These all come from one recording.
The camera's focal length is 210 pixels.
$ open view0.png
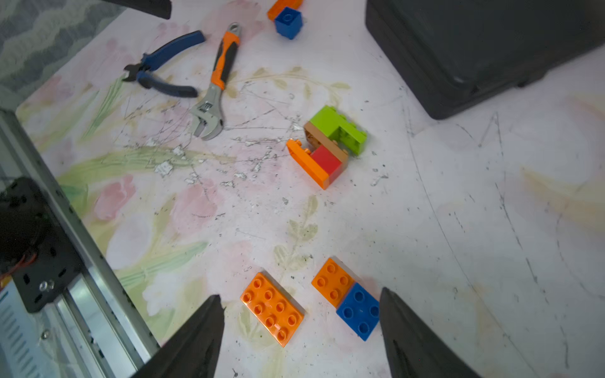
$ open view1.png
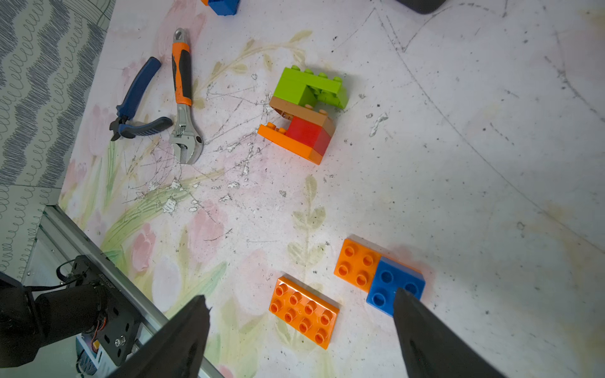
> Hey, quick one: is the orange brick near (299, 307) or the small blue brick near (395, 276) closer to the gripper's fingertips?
small blue brick
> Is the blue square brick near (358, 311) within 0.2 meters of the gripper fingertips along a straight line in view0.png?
Yes
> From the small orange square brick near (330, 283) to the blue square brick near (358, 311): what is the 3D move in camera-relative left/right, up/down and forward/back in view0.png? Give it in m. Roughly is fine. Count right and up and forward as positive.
0.02, -0.01, -0.03
